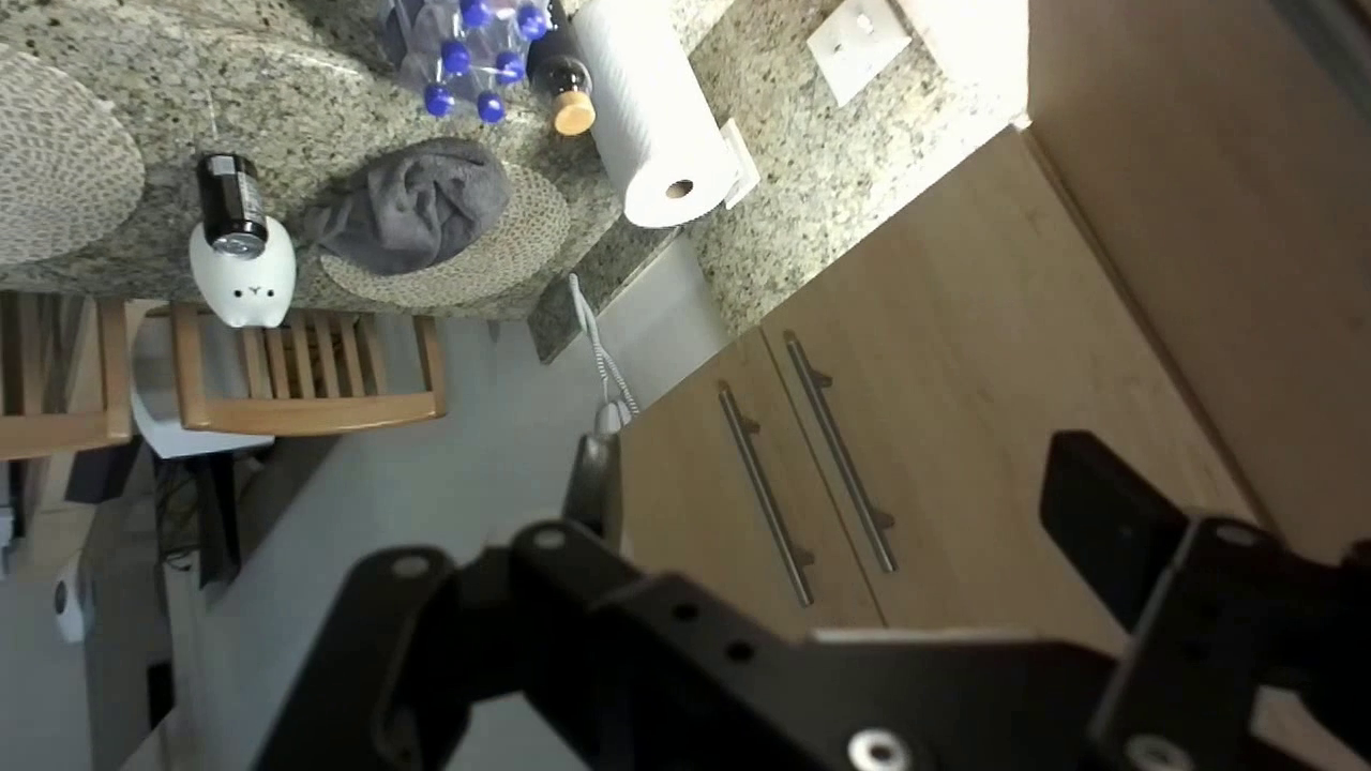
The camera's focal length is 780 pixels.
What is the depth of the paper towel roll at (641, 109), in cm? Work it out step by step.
True span ≈ 16.0 cm
Opposite edges: (592, 131), (699, 84)
Span in the image = √((699 − 592)² + (131 − 84)²) = 117 px
Distance = focal length × true span / span in the image = 780 × 16.0 / 117 = 106.7 cm
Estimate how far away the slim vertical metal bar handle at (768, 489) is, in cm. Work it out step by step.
True span ≈ 21.1 cm
Opposite edges: (726, 384), (813, 600)
Span in the image = √((813 − 726)² + (600 − 384)²) = 233 px
Distance = focal length × true span / span in the image = 780 × 21.1 / 233 = 70.6 cm
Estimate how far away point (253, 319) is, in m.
1.04
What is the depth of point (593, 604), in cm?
9.5
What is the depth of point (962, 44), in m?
0.87
